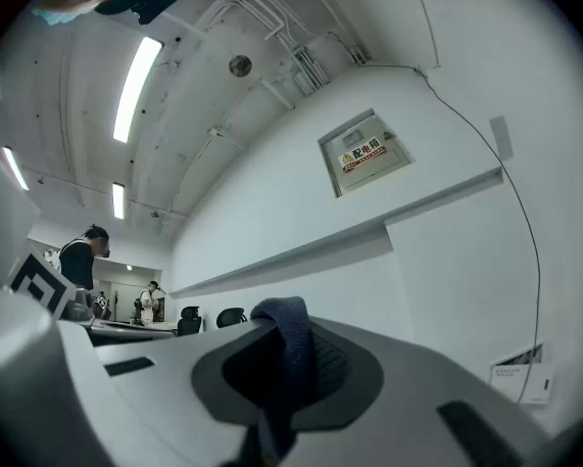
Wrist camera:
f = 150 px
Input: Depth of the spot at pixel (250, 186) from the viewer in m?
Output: 1.56 m
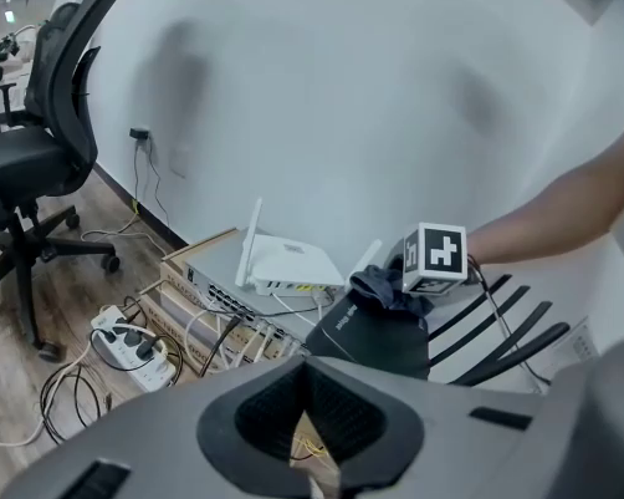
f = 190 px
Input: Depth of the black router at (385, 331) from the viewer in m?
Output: 0.26 m
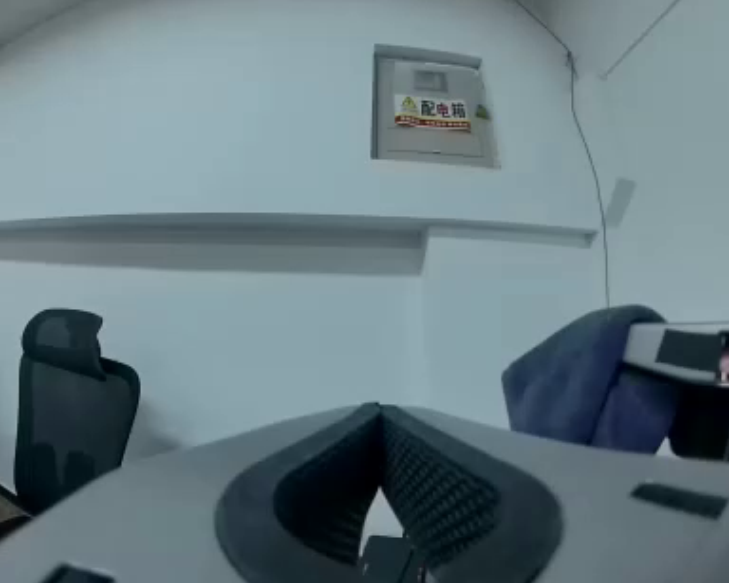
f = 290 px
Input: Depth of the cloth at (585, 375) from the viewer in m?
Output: 0.15 m
